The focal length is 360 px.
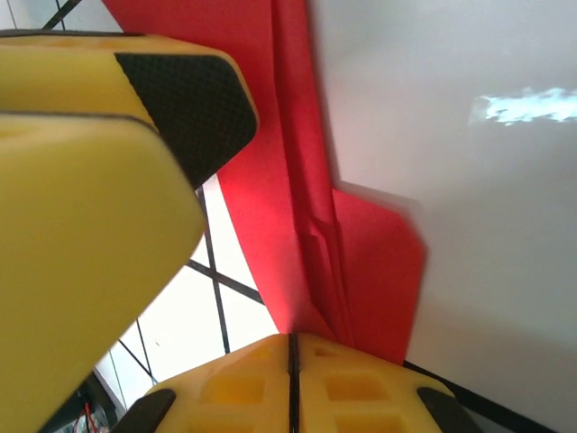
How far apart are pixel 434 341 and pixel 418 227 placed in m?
0.022

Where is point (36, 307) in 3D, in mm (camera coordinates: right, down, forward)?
(-22, 8, 31)

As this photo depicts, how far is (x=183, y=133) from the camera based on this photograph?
0.219ft

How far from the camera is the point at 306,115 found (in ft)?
0.227

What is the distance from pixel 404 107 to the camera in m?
0.057

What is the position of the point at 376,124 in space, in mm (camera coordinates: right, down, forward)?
(15, -17, 61)

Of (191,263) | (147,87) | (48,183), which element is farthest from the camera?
(191,263)

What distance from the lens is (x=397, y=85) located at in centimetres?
5.7

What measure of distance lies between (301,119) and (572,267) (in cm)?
5.0

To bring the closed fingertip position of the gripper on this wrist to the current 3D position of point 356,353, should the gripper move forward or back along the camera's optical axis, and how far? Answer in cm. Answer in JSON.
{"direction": "back", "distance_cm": 1.7}

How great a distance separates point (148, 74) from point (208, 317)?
0.096m

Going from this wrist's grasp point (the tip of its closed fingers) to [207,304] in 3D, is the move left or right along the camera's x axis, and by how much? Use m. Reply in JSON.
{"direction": "left", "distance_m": 0.032}

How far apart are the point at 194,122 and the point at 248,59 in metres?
0.019

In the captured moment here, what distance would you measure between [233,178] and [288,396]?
2.05 inches

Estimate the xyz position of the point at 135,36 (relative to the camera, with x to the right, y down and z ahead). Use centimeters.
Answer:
(-3.5, -4.2, 8.2)

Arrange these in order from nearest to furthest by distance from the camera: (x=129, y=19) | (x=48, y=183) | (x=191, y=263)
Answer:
(x=48, y=183), (x=129, y=19), (x=191, y=263)

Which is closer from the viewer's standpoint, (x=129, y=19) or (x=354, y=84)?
(x=354, y=84)

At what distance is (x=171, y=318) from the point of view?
16.5 centimetres

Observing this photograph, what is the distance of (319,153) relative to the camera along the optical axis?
7.0 cm

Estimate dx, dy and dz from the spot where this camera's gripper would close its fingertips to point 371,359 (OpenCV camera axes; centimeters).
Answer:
(1.5, -0.6, -2.0)

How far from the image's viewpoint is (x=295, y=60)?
67mm

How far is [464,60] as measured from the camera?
4.9 cm

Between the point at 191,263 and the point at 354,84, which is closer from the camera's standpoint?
the point at 354,84

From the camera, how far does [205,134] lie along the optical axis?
6.8 centimetres

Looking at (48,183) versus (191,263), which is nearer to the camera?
(48,183)

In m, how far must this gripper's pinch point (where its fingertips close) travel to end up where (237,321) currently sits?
0.031
